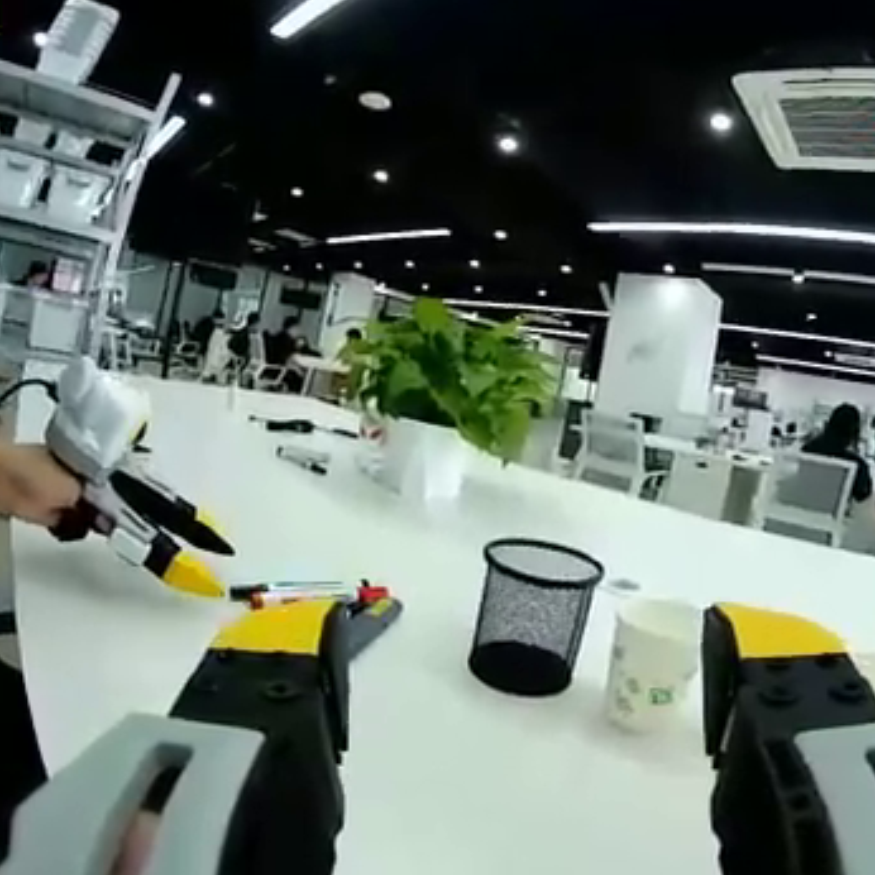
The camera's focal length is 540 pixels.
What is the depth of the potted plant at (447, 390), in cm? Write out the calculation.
Actual size ≈ 26.8 cm
Endpoints: (386, 428), (524, 343)
Apparent size = √((524 − 386)² + (428 − 343)²) = 162 px
Depth = focal length × actual size ÷ apparent size = 540 × 26.8 ÷ 162 = 89.3 cm
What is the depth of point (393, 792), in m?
0.206
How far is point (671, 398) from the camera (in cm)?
483.4
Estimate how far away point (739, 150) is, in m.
3.113
